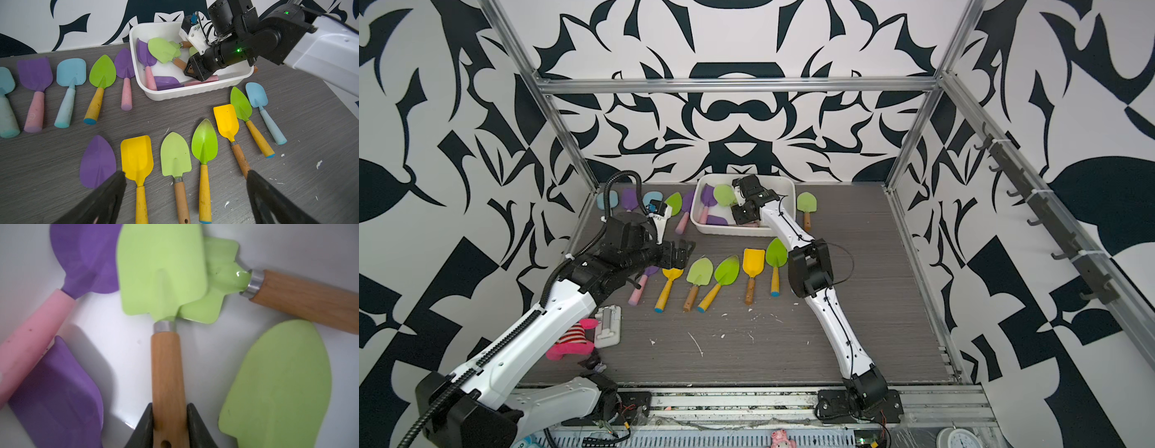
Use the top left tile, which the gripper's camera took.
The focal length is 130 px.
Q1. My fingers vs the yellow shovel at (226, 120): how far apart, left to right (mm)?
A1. 127 mm right or so.

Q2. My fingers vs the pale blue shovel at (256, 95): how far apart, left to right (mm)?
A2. 251 mm right or so.

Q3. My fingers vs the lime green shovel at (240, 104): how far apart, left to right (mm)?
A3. 186 mm right or so.

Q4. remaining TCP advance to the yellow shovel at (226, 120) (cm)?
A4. Roughly 24.9 cm ahead of the tips.

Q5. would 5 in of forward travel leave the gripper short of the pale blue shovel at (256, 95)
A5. Yep

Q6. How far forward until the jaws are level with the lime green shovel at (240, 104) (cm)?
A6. Close to 30.4 cm.

